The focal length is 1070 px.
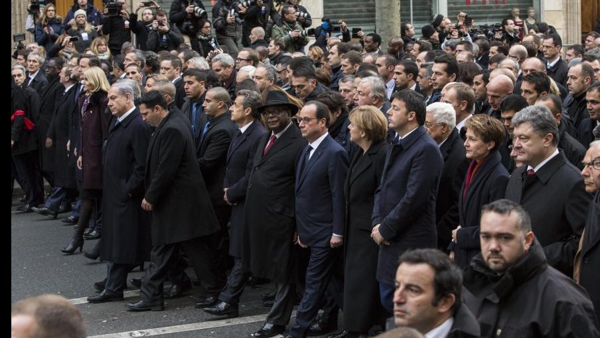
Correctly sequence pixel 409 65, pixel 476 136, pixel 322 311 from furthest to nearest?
1. pixel 409 65
2. pixel 322 311
3. pixel 476 136

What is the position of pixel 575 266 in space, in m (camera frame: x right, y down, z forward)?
(1.59, 0.56, 6.11)

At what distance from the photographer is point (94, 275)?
37.0ft

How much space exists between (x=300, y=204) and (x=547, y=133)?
95.6 inches

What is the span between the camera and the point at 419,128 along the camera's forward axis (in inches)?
305

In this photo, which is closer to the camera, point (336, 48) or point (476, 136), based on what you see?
point (476, 136)

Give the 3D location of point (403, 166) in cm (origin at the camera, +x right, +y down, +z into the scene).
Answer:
(74, -2, 760)

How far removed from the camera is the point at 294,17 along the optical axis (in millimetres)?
18280

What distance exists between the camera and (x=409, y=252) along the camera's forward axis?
188 inches

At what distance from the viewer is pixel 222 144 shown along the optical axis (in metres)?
10.2

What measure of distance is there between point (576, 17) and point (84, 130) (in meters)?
19.8

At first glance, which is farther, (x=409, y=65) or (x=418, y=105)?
(x=409, y=65)

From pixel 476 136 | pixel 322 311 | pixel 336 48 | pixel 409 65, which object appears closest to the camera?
pixel 476 136

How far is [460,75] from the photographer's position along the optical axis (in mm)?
11362

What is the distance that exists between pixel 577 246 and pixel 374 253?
1.93 meters

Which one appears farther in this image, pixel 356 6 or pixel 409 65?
pixel 356 6

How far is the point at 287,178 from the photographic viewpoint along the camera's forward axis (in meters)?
8.85

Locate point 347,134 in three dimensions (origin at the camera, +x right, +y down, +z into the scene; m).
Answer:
(0.42, -0.30, 9.35)

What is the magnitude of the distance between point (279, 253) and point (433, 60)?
15.4 feet

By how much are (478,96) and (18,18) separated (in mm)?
16685

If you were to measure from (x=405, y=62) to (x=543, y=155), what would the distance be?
4.95m

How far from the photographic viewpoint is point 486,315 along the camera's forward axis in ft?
16.2

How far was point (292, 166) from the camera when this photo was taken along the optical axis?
8.84 metres
